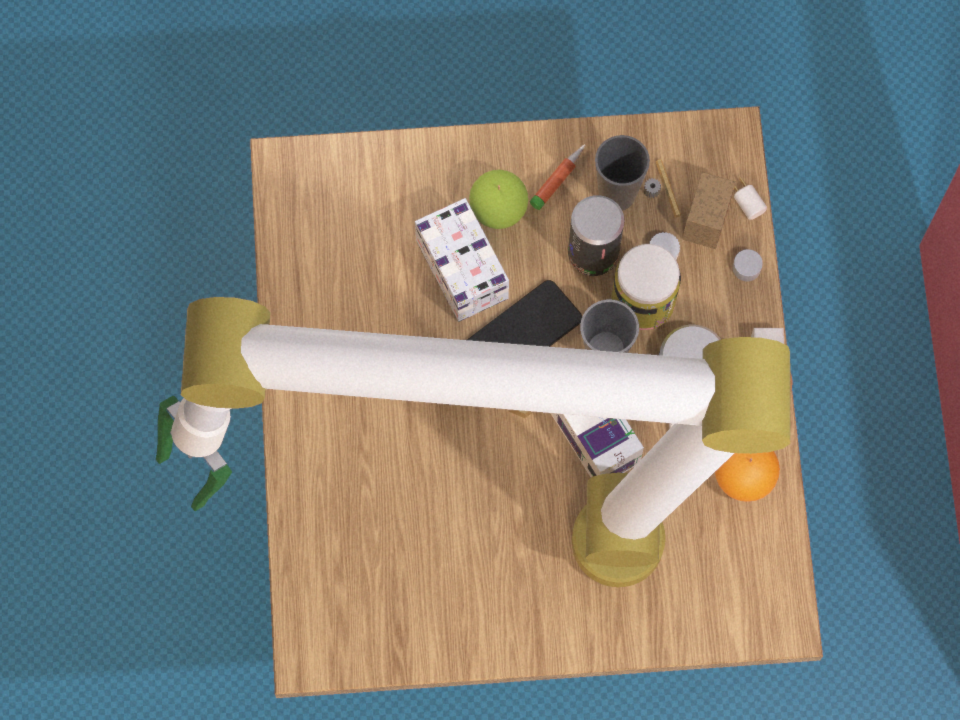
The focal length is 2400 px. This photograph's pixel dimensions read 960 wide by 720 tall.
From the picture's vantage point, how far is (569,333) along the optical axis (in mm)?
3059

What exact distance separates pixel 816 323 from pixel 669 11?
57.3 cm

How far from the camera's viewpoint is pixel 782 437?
234.1cm

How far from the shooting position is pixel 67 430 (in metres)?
3.65

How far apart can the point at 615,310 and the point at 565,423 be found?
0.514 ft

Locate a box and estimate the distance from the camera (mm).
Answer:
(708, 210), 3035 mm

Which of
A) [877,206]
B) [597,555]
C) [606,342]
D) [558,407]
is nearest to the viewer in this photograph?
[558,407]

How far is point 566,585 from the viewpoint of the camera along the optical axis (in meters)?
2.96

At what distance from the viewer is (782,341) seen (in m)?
3.02

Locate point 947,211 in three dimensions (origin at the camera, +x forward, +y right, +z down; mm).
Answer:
(3530, 689, -219)

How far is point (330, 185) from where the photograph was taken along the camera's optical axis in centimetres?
312.1

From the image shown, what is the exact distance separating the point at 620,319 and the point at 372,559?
43.2cm

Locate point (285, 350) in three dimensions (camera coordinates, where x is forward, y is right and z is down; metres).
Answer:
(2.455, -0.199, -0.010)

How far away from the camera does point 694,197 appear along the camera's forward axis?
9.977 feet

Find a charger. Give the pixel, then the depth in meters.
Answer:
(749, 201), 3.092 meters

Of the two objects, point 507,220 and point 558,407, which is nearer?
point 558,407

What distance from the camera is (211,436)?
8.564ft

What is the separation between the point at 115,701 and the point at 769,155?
1319mm

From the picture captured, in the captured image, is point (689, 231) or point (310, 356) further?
point (689, 231)
